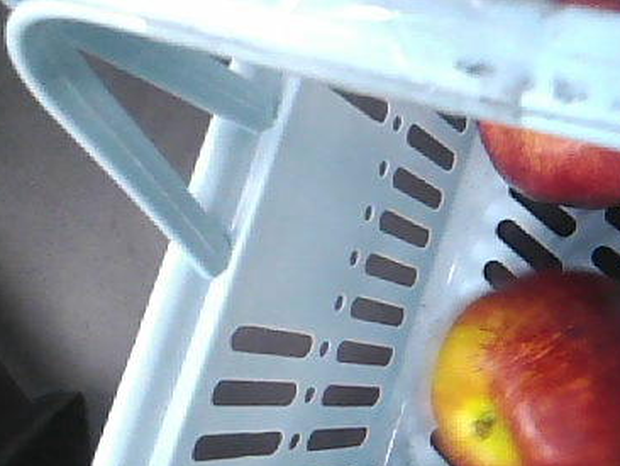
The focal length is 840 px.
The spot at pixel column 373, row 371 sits 0.320 meters from the camera.
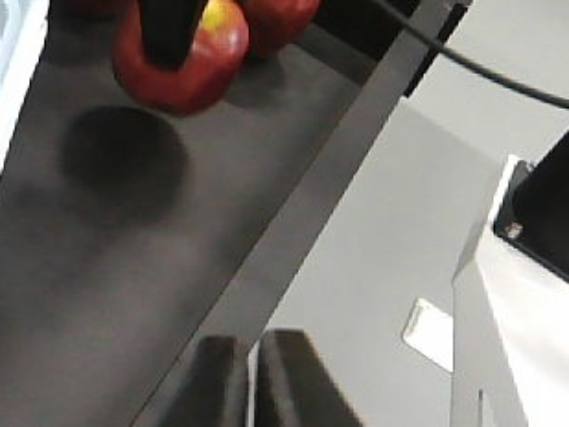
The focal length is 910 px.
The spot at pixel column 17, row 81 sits 0.331 meters from the camera.
